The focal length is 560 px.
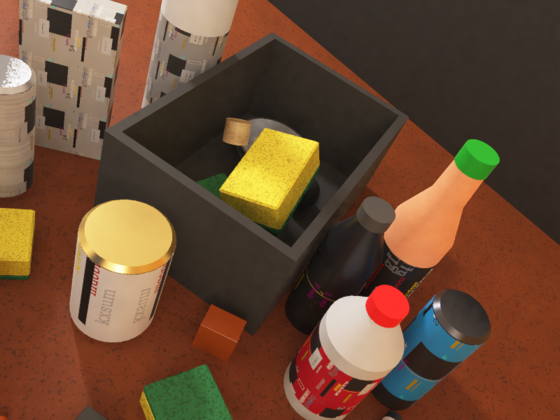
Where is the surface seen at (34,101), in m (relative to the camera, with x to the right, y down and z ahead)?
(-0.216, -0.095, 0.491)

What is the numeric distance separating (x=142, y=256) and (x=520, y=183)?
1.986ft

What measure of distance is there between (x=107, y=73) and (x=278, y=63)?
238 millimetres

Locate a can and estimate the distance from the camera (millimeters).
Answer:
(120, 269), 407 millimeters

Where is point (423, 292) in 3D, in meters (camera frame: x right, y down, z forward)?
(0.167, 0.096, 0.649)

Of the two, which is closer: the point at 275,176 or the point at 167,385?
the point at 167,385

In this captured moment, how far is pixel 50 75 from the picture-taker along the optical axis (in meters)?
0.541

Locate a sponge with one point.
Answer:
[272,178]

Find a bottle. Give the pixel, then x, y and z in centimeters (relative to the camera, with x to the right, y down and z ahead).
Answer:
(347, 354), at (5.1, 11.0, 42.5)

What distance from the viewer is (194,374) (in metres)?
0.459

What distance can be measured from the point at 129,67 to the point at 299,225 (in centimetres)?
32.4

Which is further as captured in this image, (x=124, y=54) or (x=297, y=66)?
(x=124, y=54)

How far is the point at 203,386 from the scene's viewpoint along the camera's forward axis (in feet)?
1.490

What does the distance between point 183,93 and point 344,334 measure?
28.5 cm

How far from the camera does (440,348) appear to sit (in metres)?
0.452

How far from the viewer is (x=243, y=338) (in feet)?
1.732

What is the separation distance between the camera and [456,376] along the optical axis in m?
0.581

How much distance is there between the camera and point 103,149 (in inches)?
19.47

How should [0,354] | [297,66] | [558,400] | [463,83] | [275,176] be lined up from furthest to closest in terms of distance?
[463,83] > [297,66] > [558,400] > [275,176] > [0,354]

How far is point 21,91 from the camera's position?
0.464 meters
